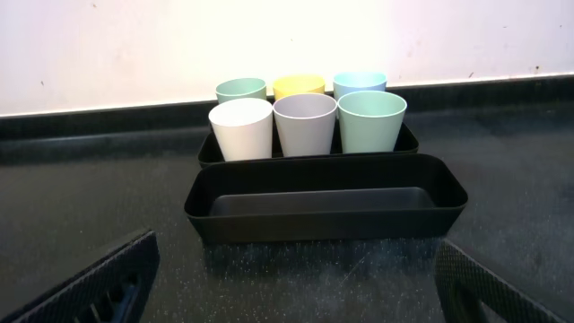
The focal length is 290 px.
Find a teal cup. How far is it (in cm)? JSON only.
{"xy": [371, 109], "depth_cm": 36.8}
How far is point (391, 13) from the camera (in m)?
0.44
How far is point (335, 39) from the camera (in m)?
0.46
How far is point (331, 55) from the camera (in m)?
0.47
